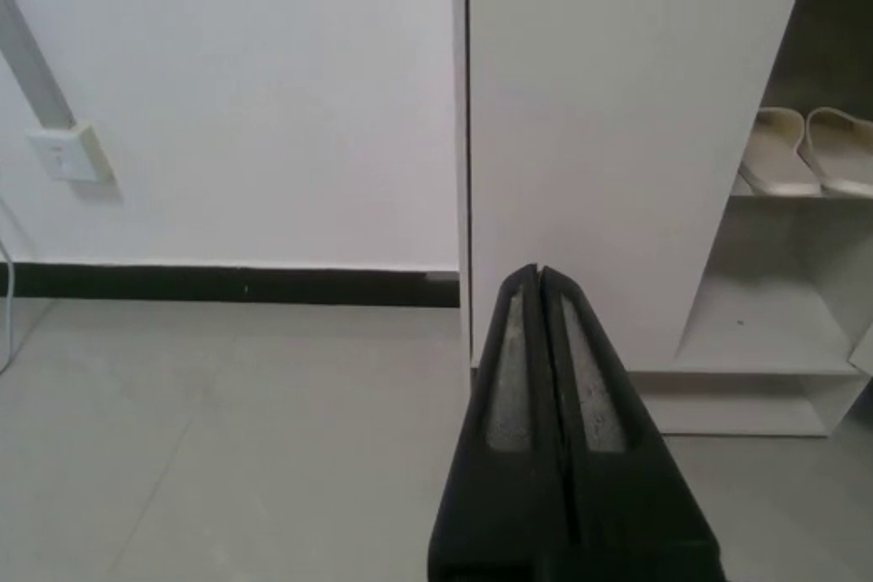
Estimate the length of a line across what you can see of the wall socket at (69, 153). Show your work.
Real size: about 7.4 cm
Edges: (66, 129), (74, 182)
Size in the image = sqrt((74 - 66)^2 + (182 - 129)^2) = 54 px
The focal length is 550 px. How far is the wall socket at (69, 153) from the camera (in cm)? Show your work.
Depth = focal length * real size / size in the image = 550 * 7.4 / 54 = 75.4 cm
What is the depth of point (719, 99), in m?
0.446
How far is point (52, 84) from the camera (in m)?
0.699
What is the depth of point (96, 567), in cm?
62.5
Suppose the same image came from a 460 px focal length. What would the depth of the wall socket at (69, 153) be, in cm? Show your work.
Depth = focal length * real size / size in the image = 460 * 7.4 / 54 = 63.0 cm
